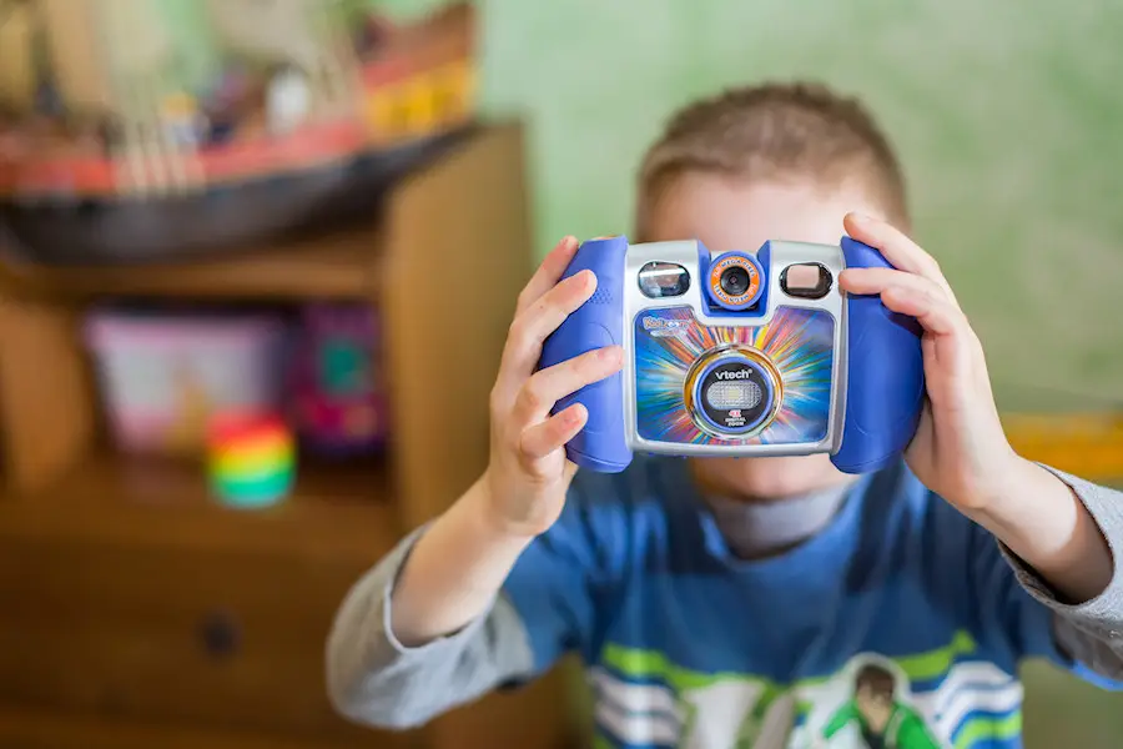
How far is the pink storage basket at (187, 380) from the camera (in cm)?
95.6
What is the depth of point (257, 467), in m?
0.902
